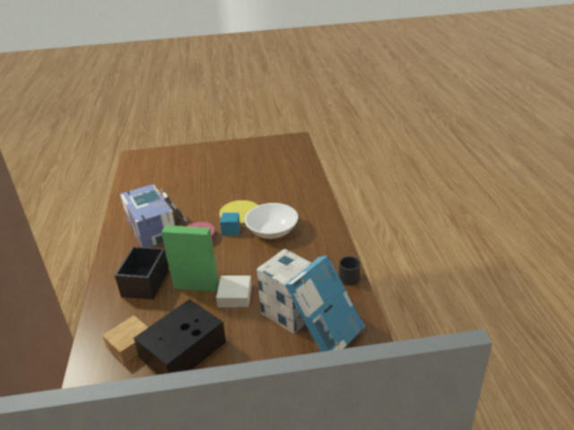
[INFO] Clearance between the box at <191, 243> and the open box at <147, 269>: 1.1 inches
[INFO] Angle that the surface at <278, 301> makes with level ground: 90 degrees
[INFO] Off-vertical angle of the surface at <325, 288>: 35 degrees
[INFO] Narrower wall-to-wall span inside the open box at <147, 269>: 2.4 inches
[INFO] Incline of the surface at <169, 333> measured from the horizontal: 0 degrees
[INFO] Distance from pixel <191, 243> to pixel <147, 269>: 6.9 inches
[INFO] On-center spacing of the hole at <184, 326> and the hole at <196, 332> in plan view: 1.0 inches
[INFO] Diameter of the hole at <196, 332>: 0.6 inches
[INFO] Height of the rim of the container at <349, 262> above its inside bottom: 1.4 inches
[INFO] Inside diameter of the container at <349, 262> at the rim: 1.4 inches
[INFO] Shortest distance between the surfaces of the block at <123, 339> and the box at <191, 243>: 4.4 inches
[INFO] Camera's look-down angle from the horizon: 34 degrees
